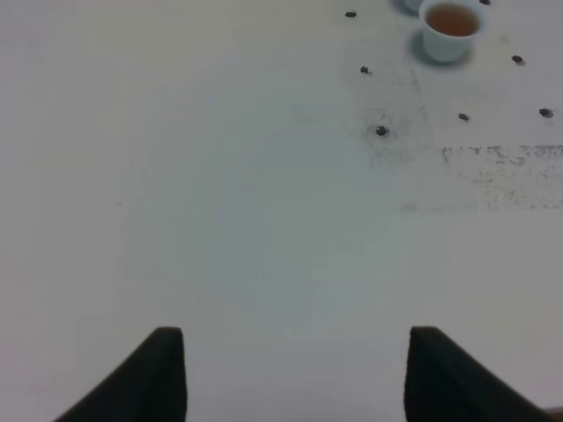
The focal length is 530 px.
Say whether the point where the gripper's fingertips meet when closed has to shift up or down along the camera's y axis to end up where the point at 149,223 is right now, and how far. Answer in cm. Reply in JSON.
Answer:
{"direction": "up", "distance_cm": 2.4}

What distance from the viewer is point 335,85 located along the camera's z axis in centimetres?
40.8

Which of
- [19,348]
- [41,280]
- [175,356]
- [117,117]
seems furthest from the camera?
[117,117]

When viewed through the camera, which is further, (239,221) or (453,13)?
(453,13)

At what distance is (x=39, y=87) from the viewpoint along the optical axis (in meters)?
0.395

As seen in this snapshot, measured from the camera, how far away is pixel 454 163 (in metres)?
0.365

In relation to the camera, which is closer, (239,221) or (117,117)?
(239,221)

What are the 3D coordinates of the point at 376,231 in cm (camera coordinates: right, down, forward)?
(5.6, 1.1, 33.0)

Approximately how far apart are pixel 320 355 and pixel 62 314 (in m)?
0.141

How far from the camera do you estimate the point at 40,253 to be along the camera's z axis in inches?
12.33

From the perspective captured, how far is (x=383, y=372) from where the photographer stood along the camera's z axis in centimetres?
27.7

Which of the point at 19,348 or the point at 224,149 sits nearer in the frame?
the point at 19,348

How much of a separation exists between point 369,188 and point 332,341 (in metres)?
0.110

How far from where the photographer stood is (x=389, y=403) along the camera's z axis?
0.881ft

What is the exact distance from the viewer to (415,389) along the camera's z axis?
0.345 ft

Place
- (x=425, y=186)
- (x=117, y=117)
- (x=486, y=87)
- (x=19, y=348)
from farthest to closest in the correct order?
(x=486, y=87) → (x=117, y=117) → (x=425, y=186) → (x=19, y=348)

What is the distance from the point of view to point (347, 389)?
0.273 m

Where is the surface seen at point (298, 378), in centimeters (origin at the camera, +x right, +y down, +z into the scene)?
(0.6, 8.4, 27.5)

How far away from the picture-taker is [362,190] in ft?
1.144

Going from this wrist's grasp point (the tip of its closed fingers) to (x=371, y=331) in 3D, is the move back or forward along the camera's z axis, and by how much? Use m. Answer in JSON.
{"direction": "forward", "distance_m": 0.168}

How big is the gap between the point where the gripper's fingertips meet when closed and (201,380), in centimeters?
16.4

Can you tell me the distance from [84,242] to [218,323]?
0.320 feet

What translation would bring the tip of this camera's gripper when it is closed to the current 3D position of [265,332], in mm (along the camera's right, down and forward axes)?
(-15, 34, 165)

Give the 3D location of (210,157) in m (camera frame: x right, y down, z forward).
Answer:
(-0.051, -0.038, 0.361)

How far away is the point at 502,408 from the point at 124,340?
0.236 meters

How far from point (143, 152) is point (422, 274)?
198 millimetres
